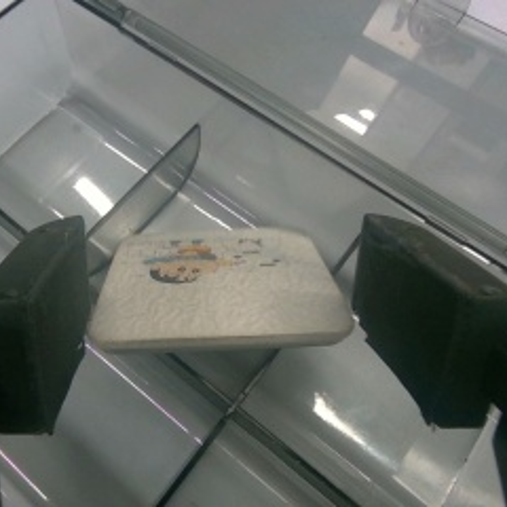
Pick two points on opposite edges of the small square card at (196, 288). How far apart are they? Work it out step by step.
Real size ≈ 5.0 cm
Opposite edges: (101, 291), (335, 286)
Size in the image = √((335 − 101)² + (291 − 286)²) = 234 px
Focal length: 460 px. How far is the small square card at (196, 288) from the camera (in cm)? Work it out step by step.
Distance from the camera = focal length × real size ÷ size in the image = 460 × 5.0 ÷ 234 = 9.8 cm
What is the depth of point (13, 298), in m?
0.068
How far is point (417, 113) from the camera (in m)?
0.176
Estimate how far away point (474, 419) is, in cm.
7.4
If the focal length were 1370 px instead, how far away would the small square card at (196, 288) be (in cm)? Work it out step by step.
Distance from the camera = focal length × real size ÷ size in the image = 1370 × 5.0 ÷ 234 = 29.3 cm
